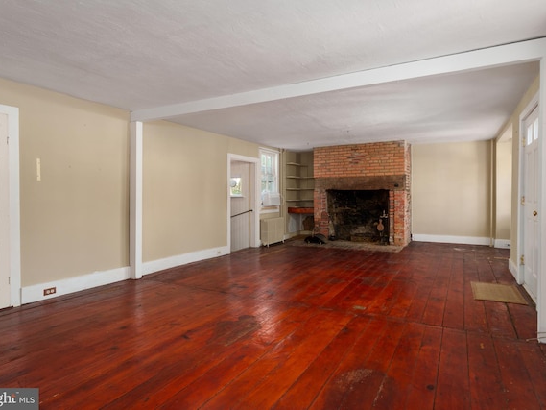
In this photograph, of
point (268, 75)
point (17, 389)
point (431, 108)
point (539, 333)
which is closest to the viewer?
point (17, 389)

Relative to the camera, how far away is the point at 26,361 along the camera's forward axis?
2.39 metres

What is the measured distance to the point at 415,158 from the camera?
7.97 m

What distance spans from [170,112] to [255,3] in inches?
107

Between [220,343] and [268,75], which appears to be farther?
[268,75]

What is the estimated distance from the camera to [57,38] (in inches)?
101

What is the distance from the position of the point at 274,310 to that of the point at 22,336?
2.24 metres

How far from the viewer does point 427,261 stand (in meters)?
5.66

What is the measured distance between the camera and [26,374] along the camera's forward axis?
220 centimetres

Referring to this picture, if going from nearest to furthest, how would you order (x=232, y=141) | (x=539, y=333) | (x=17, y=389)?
1. (x=17, y=389)
2. (x=539, y=333)
3. (x=232, y=141)

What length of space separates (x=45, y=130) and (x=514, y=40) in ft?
15.8

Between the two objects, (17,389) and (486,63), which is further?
(486,63)

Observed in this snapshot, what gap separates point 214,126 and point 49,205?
2.82 m

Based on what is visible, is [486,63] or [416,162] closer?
[486,63]

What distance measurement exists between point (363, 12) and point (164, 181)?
4.05 meters

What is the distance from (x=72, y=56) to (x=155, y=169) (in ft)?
7.89

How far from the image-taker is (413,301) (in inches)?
142

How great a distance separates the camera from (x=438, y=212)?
25.5 feet

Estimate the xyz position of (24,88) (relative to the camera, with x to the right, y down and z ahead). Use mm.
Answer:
(-2759, -1290, 3652)

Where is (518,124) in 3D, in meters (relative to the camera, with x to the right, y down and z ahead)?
(3.43, -1.12, 4.44)

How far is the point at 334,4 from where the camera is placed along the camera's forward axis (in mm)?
2117

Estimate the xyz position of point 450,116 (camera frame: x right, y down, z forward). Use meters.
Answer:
(2.82, -1.40, 5.08)

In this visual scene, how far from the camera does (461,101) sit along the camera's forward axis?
4252mm
